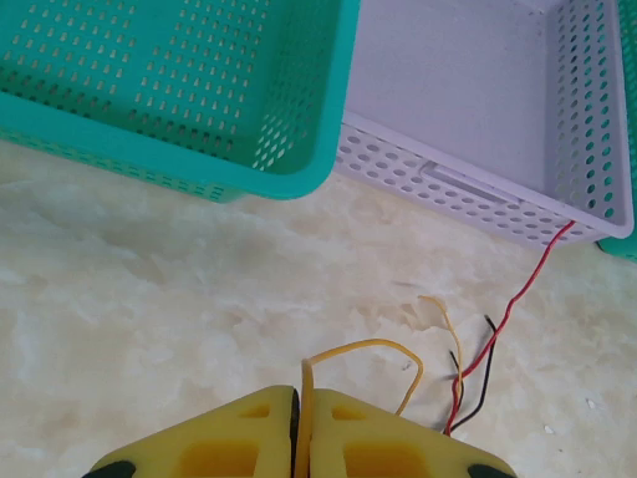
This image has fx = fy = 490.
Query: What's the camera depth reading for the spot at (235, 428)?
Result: 2.9 inches.
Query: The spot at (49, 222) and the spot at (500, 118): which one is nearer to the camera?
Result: The spot at (49, 222).
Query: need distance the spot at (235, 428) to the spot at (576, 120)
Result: 18.7 inches.
